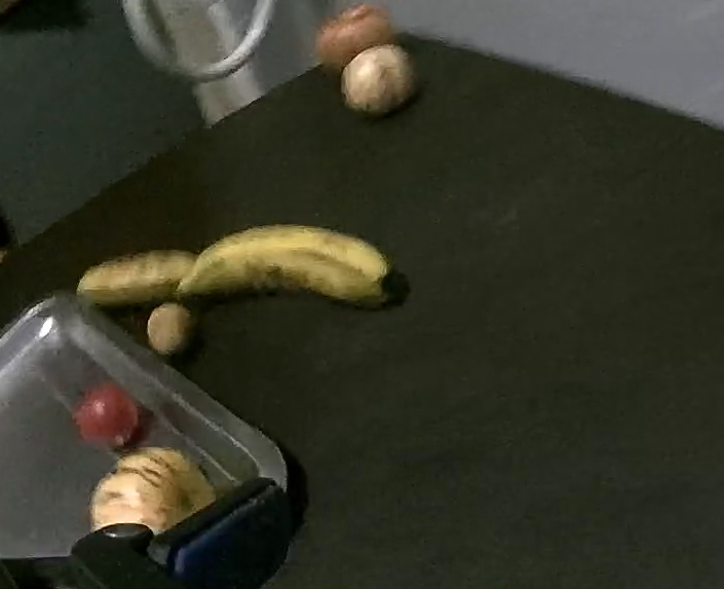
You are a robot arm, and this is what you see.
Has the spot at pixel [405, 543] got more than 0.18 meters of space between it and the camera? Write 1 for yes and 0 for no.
1
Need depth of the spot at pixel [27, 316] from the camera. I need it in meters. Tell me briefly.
The camera sees the spot at pixel [27, 316] at a depth of 0.509 meters.
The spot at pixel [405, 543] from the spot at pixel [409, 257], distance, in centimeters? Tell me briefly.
The distance from the spot at pixel [405, 543] to the spot at pixel [409, 257] is 17.9 centimeters.
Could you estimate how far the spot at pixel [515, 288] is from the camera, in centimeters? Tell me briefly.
From the viewpoint of this photo, the spot at pixel [515, 288] is 37.2 centimeters away.
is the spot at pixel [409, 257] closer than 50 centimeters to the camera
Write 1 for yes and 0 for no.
1
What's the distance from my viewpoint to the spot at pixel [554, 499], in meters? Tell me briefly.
The estimated depth of the spot at pixel [554, 499] from the camera is 0.274 meters.
